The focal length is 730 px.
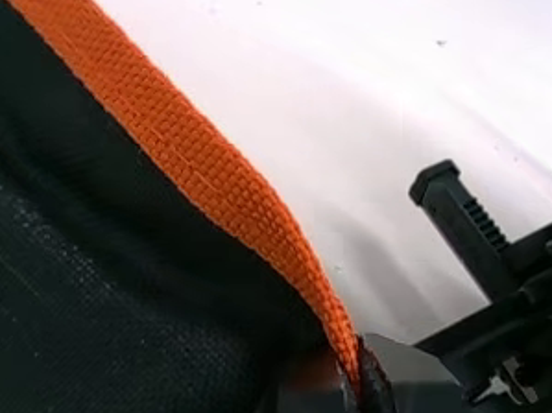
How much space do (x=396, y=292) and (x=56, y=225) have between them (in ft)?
0.405

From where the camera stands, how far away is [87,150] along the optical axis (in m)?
0.112

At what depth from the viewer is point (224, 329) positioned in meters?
0.101

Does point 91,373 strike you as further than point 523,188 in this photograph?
No

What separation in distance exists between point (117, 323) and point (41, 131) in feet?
0.111

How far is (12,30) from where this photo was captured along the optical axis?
118 mm

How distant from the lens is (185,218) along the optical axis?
105mm

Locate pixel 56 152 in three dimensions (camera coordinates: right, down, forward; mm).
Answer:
(-34, -8, 115)

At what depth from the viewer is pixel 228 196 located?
0.100 m

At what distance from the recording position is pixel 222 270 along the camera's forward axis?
4.08 inches

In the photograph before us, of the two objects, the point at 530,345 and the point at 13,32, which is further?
the point at 530,345

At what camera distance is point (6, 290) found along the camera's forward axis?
0.108 metres

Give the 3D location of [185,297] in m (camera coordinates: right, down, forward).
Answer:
(-0.013, 0.013, 0.104)

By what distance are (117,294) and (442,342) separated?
0.087 meters

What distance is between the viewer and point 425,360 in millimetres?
83

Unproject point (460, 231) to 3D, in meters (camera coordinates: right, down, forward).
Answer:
(0.048, 0.007, 0.190)

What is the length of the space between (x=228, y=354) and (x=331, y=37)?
0.223m

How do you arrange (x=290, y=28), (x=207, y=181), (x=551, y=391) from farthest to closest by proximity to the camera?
(x=290, y=28), (x=551, y=391), (x=207, y=181)

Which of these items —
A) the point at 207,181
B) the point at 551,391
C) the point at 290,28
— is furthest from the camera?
the point at 290,28

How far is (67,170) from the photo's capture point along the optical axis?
4.48 inches

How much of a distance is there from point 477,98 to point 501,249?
0.531 feet

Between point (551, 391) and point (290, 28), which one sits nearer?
point (551, 391)

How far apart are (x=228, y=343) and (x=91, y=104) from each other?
4.2 cm
